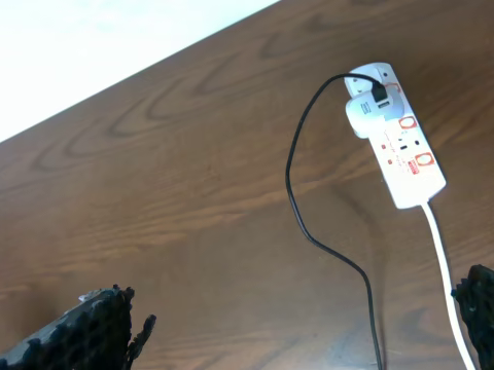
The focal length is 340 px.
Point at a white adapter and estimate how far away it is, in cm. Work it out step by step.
Pixel: (383, 119)
Edge pixels: (371, 144), (418, 121)
Span in the image = sqrt((418 - 371)**2 + (144 - 121)**2) = 52 px
Actual span ~ 6.6 cm
Distance = focal length * actual span / span in the image = 340 * 6.6 / 52 = 43.2 cm
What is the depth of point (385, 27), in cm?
50.4
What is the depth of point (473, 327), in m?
0.079
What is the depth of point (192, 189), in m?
0.542
